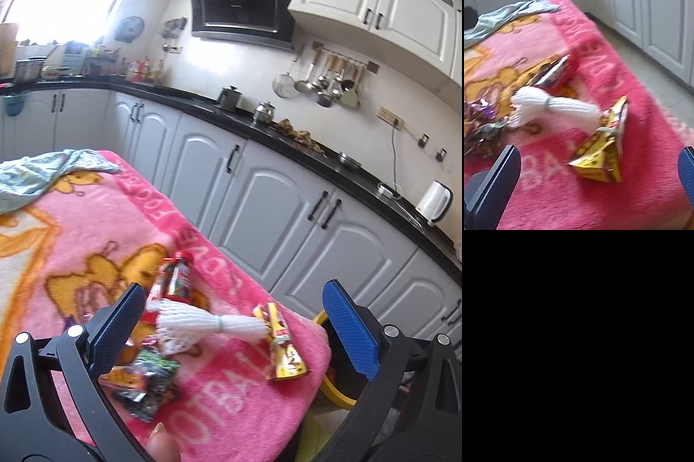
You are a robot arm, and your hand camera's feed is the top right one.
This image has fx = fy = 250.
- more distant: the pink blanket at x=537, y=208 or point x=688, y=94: point x=688, y=94
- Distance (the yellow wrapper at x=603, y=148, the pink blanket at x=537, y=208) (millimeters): 98
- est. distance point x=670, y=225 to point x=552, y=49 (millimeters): 402
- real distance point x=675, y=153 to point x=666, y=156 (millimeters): 10
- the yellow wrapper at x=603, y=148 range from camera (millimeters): 248
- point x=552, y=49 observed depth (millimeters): 506
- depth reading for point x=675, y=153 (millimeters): 267
